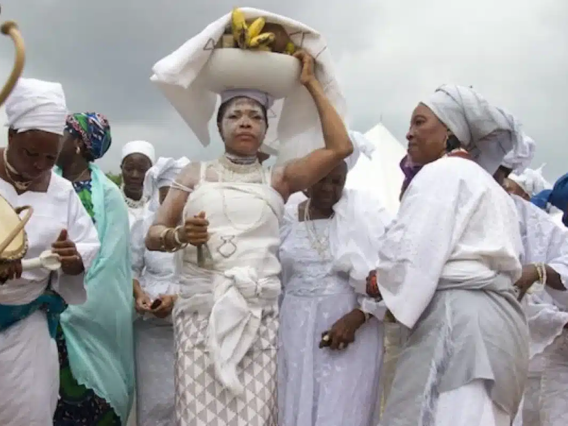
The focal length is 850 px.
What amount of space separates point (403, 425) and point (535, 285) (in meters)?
2.30

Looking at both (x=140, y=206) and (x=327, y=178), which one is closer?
(x=327, y=178)

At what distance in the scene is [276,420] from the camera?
14.2ft

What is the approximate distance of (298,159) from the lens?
461 centimetres

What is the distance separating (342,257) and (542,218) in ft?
6.34

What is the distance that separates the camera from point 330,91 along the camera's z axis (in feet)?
15.6

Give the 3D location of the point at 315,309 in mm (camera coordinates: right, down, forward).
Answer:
(207, 629, 5532)

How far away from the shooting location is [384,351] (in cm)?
586

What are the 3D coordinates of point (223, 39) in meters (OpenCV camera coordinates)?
(-0.32, -0.93, 4.52)

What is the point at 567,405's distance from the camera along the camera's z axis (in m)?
6.89

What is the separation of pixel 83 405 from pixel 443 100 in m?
3.02

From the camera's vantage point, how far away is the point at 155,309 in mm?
5763

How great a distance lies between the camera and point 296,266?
5617 mm

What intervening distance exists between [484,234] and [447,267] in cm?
24

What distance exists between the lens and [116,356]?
5.66 m

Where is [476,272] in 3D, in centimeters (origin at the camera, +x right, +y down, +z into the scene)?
(92, 28, 408)

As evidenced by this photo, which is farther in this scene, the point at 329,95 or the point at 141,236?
the point at 141,236

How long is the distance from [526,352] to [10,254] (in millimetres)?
2592

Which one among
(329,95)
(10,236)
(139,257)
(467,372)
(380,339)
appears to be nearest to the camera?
(10,236)

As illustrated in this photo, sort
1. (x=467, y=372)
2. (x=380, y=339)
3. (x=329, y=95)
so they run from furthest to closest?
(x=380, y=339), (x=329, y=95), (x=467, y=372)

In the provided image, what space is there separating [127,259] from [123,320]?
43 centimetres

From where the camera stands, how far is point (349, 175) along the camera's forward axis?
14.2 m

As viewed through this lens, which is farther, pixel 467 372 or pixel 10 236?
pixel 467 372
